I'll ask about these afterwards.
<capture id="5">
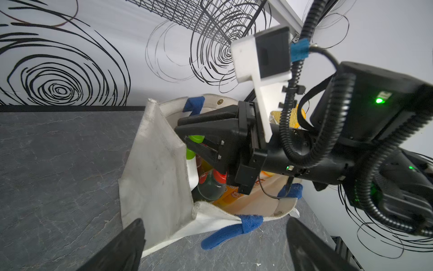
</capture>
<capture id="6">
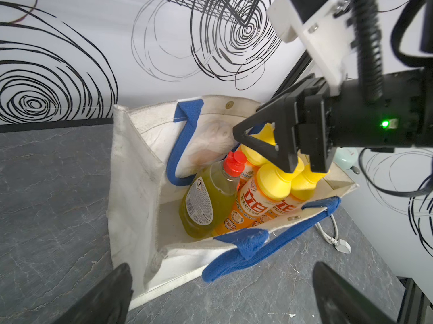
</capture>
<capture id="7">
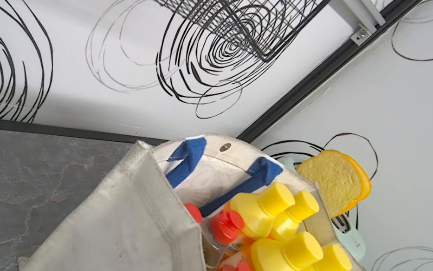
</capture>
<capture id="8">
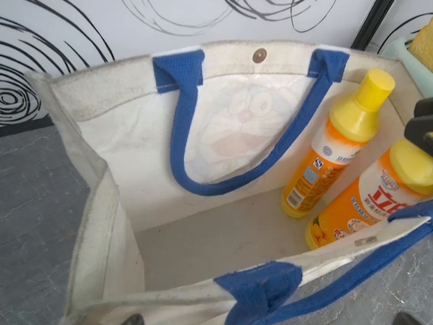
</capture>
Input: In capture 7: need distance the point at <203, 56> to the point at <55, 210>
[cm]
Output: 38.6 centimeters.
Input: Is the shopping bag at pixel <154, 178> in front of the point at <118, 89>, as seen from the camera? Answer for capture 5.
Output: Yes.
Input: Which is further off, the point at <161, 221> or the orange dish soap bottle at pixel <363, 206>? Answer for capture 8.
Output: The point at <161, 221>.
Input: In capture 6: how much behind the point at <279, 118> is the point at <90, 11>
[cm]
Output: 16.0 centimeters.
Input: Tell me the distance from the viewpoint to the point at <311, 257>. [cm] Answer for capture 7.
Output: 33.0 centimeters.
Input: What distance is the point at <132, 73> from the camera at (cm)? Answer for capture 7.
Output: 55.4 centimeters.
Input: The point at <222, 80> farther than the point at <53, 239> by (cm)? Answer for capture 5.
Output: 41.1 centimeters.
